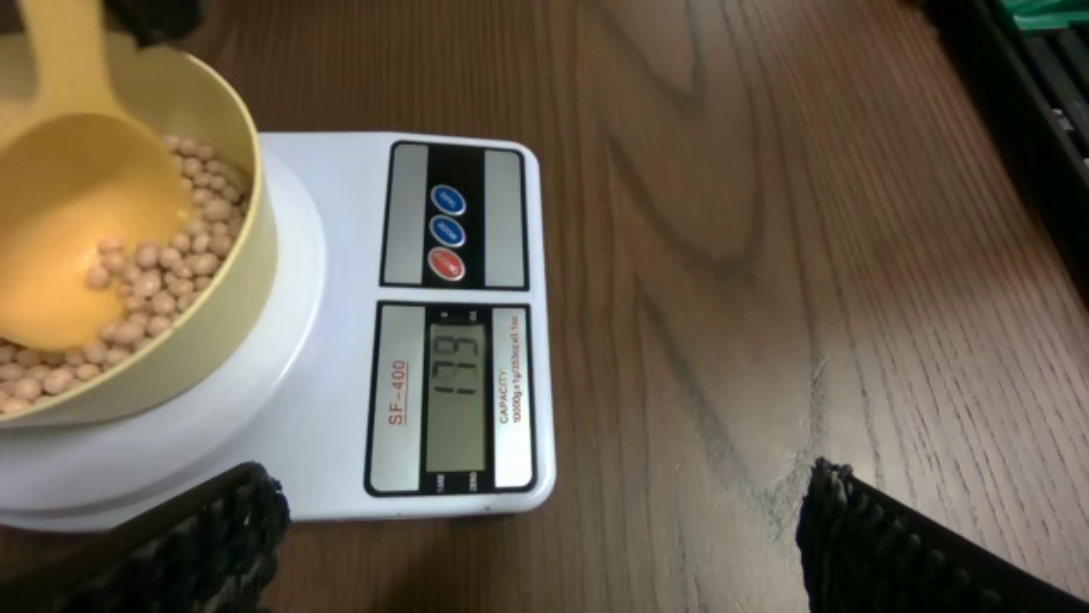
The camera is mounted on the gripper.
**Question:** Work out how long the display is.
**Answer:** I make the display about 2.0 inches.

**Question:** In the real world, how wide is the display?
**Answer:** Maybe 0.8 inches.

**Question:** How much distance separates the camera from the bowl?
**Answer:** 7.0 inches or so.

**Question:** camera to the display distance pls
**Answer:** The display sits about 7.9 inches away.

